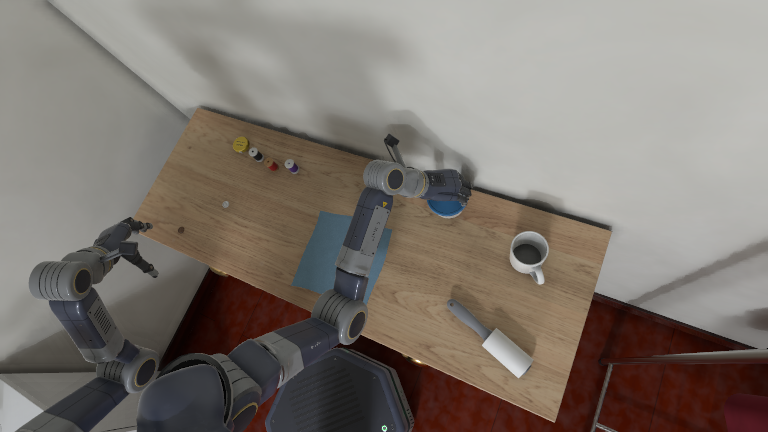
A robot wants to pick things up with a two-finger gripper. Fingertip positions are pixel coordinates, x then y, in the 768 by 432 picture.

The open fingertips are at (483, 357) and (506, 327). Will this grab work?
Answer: Yes

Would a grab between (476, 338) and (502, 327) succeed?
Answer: Yes

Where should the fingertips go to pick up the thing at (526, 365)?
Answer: [[475, 338], [514, 336]]

